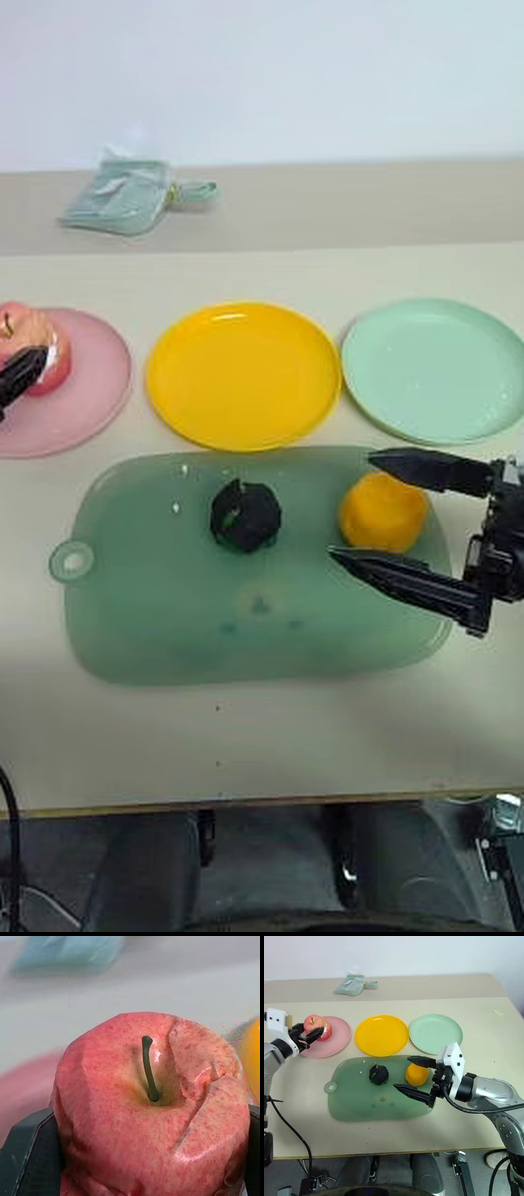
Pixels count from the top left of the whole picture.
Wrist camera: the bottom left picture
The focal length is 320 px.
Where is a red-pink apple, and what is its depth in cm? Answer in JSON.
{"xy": [151, 1134], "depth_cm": 7.5}
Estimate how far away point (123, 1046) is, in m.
0.098
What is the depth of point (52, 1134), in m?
0.086
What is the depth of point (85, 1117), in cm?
8.0
